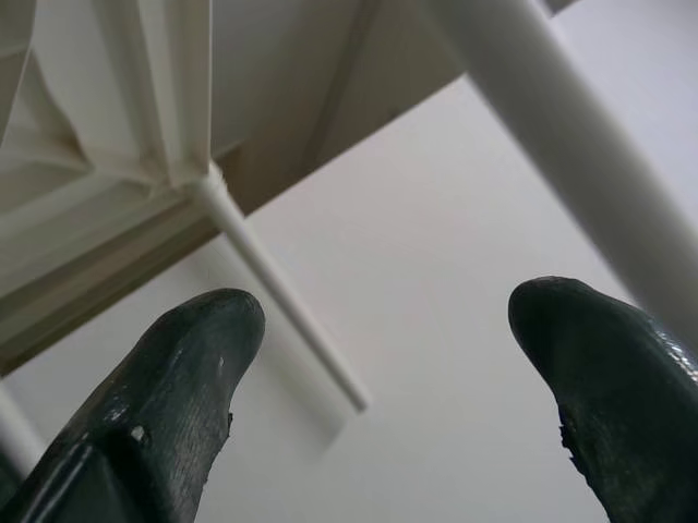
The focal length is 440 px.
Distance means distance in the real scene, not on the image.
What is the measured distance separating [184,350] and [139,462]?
1.7cm

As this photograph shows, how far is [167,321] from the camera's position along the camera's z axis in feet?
0.248

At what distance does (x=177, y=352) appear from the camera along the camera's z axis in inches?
2.61

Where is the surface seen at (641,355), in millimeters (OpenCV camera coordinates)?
(44, 15, 66)

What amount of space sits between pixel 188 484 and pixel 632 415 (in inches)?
2.67

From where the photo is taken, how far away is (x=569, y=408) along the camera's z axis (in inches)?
3.03

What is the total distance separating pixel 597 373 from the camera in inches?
2.83

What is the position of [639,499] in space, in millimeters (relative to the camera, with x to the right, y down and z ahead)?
(42, 36, 63)

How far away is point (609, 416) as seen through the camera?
0.226ft

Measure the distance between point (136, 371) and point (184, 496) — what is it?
2.1cm

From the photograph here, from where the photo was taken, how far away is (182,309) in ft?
0.263

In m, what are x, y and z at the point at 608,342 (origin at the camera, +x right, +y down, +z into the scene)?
(0.043, 0.015, 0.071)

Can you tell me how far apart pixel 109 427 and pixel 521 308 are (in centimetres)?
7.7

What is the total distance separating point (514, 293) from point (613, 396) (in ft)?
0.116

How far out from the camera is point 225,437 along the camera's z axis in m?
0.085

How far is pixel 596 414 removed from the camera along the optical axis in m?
0.071

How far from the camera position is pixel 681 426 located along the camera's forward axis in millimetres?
58

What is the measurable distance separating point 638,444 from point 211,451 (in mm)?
68

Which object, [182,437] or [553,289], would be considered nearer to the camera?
[182,437]
